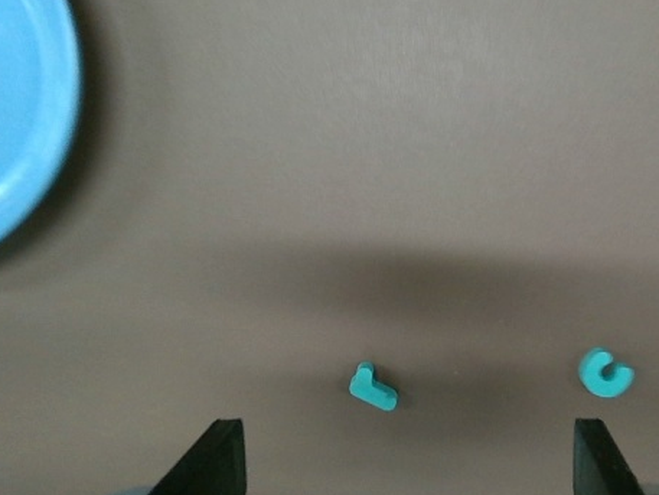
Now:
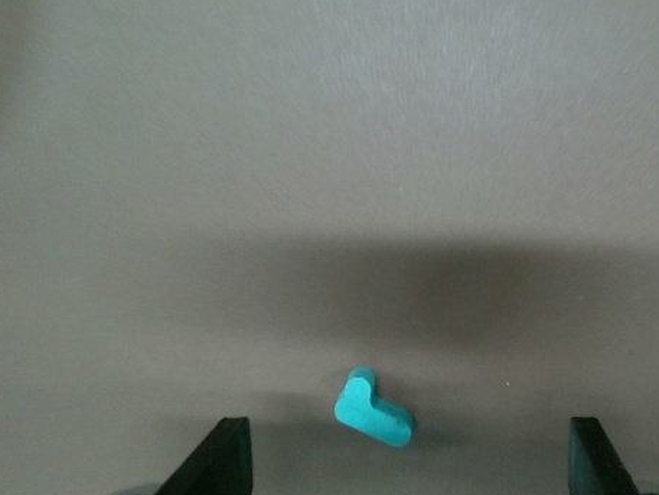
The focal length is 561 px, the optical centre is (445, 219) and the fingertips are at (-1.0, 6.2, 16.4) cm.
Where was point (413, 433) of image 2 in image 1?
[397, 402]
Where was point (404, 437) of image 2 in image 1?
[391, 405]
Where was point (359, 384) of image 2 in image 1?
[365, 372]
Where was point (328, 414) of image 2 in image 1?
[338, 380]
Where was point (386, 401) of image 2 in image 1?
[381, 383]
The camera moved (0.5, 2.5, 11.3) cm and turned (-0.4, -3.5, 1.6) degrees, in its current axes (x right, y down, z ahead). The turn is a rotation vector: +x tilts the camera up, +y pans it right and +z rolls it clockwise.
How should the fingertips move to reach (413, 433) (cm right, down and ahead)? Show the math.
Match in image 1: (397, 402)
Lens distortion: small
With the camera's turn undone = (397, 402) rotated by (0.4, 3.5, -1.6) degrees = (436, 398)
Disparity in y = 398 - 433 = -35 px
Pixels from centre = 398 - 219 = 179 px
Depth = (focal length · move down - pixels from centre · move ahead) / disparity = (561 · 2.5 - 179 · 11.3) / (-35) = (1402.5 - 2022.7) / (-35) = -620.2 / (-35) = 17.7 cm
Right of the camera = (x - centre x) · depth / focal length = (413 - 445) · 17.7 / 561 = -1.0 cm
Down from the camera = (y - centre y) · depth / focal length = (433 - 219) · 17.7 / 561 = 6.8 cm
Offset = (right, down, depth) - fingertips = (-1.0, 6.8, 17.7) - (-1.0, 6.2, 16.4) = (0.0, 0.6, 1.3) cm
Between the fingers? maybe
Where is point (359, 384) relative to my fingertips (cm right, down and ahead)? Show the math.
Match in image 1: (365, 372)
Lens distortion: small
With the camera's turn undone = (365, 372) rotated by (0.4, 3.5, -1.6) degrees = (404, 368)
Disparity in x = 404 - 359 = 45 px
Pixels from centre = 404 - 445 = -41 px
Depth = (focal length · move right - pixels from centre · move ahead) / disparity = (561 · 0.5 - (-41) · 11.3) / 45 = (280.5 - (-463.3)) / 45 = 743.8 / 45 = 16.5 cm
Right of the camera = (x - centre x) · depth / focal length = (359 - 445) · 16.5 / 561 = -2.5 cm
Down from the camera = (y - centre y) · depth / focal length = (384 - 219) · 16.5 / 561 = 4.9 cm
Offset = (right, down, depth) - fingertips = (-2.5, 4.9, 16.5) - (-1.0, 6.2, 16.4) = (-1.5, -1.3, 0.1) cm
Between the fingers? maybe
